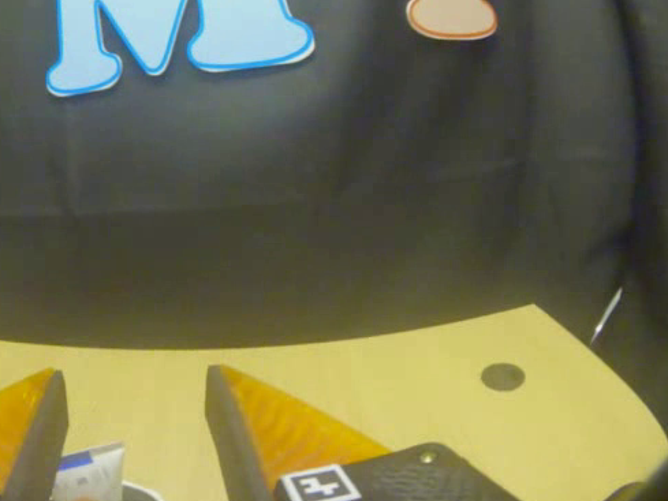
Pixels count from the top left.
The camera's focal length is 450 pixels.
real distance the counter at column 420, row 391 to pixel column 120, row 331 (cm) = 39.8
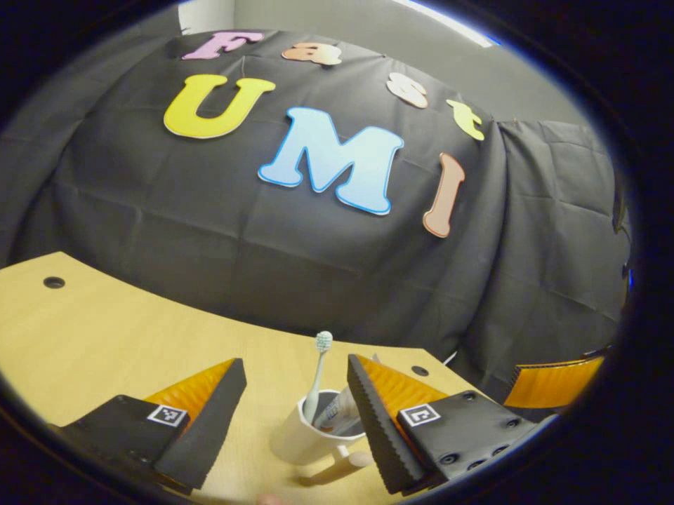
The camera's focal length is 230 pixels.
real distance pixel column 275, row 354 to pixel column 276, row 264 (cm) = 29.3
